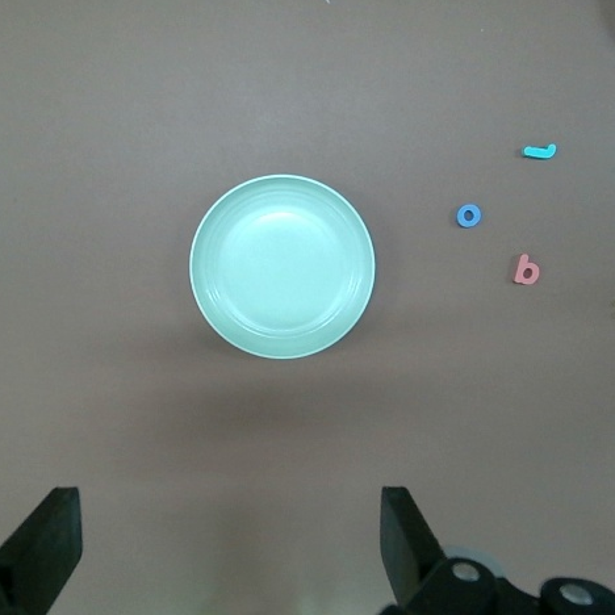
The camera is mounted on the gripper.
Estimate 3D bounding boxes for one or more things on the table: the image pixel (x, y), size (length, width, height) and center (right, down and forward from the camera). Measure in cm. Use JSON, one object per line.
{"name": "mint green plate", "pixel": [281, 266], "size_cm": [19.2, 19.2, 2.2], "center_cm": [-2.8, -4.3, 55.7]}

